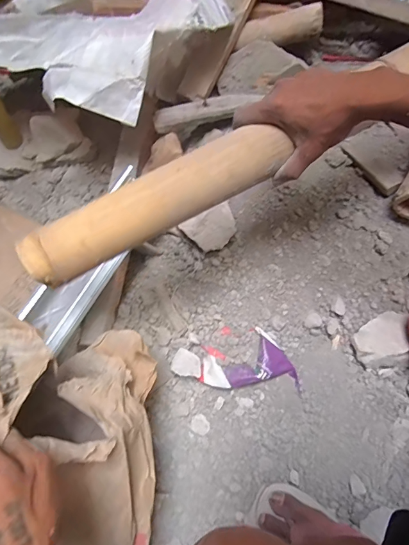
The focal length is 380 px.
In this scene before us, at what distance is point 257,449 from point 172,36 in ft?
2.083

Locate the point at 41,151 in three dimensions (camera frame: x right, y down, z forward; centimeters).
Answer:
(-32.6, -24.1, 76.4)

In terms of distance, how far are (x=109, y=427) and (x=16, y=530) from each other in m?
0.142

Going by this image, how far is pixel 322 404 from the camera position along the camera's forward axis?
22.95 inches

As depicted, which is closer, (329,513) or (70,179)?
(329,513)

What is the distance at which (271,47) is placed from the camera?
73.8cm

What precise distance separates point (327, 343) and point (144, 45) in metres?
0.521

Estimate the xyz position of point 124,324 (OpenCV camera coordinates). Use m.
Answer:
(-0.131, 0.084, 0.624)

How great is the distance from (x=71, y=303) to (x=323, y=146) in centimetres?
41.4

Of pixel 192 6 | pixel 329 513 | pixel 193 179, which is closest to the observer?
pixel 193 179

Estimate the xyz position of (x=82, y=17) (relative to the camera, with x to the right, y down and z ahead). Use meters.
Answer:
(-0.229, -0.478, 0.718)

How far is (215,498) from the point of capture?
552 mm

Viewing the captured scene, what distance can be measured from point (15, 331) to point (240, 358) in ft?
1.086

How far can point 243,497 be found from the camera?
54.5 cm

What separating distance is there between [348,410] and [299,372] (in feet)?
0.302

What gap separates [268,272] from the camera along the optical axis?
0.638 meters

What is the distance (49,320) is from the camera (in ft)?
1.838

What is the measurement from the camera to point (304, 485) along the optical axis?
55.2 centimetres

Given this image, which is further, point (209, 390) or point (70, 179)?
point (70, 179)

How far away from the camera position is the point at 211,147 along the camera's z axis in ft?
1.333

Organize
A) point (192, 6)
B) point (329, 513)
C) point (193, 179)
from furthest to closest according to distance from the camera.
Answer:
point (192, 6), point (329, 513), point (193, 179)

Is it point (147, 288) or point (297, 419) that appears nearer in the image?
point (297, 419)

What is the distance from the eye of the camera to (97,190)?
0.747m
